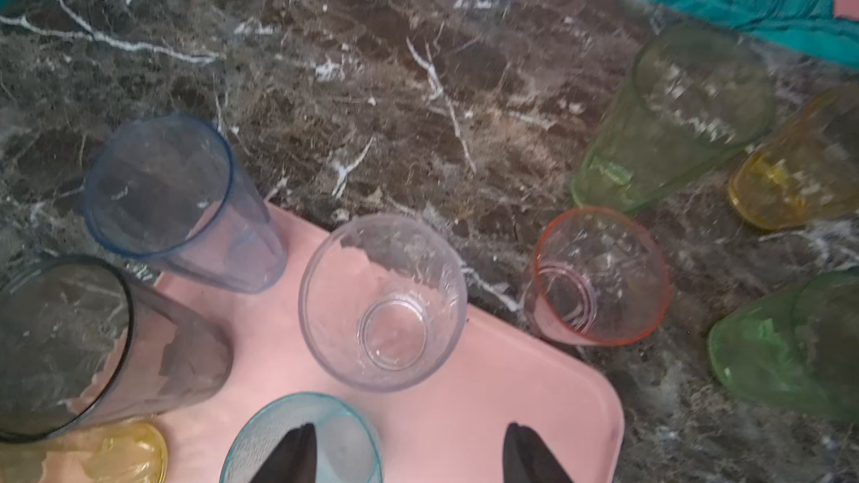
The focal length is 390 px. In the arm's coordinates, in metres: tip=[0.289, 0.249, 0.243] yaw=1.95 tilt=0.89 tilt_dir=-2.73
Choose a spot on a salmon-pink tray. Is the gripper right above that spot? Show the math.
Salmon-pink tray: pixel (506, 378)
Going straight down, the gripper lands at: (413, 424)
Error right in the image ≈ 0.074 m
Error up in the image ≈ 0.031 m
Image right, in the arm's axes = (cos(yaw), sin(yaw)) = (cos(1.95), sin(1.95)) = (-0.370, 0.929)
Image up, in the arm's axes = (-sin(yaw), cos(yaw)) = (-0.929, -0.370)
Move = error right · image right + error up · image up = 0.074 · (-0.370, 0.929) + 0.031 · (-0.929, -0.370) = (-0.056, 0.057) m
New position = tip + move = (0.289, 0.249) + (-0.056, 0.057) = (0.233, 0.306) m
Length of the move = √((-0.056)² + 0.057²) = 0.080 m
Lined up (within 0.02 m)? 0.080 ≥ 0.02, so no
